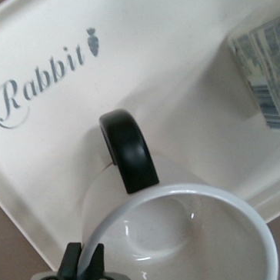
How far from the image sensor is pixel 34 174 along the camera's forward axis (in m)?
0.201

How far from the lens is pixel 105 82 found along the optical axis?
200mm

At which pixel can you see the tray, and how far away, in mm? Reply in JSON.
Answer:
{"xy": [8, 63], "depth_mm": 185}

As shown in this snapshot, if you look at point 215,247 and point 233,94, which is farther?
point 233,94

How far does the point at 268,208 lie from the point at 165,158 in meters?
0.097

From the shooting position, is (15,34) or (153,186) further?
(15,34)

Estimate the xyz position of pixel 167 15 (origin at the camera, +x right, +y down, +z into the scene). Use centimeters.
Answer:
(1.7, -8.0, 20.0)

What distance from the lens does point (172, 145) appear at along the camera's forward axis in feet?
0.712

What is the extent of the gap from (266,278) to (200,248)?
0.055 m

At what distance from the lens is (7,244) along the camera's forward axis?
20.9 cm

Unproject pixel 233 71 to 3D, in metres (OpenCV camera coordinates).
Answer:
(0.063, -0.047, 0.215)

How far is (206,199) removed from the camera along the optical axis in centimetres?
20.0

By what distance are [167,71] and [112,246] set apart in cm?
12.7

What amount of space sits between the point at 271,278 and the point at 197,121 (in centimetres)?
10.8

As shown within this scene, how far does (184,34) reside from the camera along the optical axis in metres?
0.204

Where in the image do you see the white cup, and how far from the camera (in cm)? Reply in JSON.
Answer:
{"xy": [185, 256], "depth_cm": 20.7}

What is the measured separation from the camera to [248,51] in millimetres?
189

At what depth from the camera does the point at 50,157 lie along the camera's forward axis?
201 millimetres

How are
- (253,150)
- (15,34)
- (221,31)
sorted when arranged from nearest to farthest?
1. (15,34)
2. (221,31)
3. (253,150)
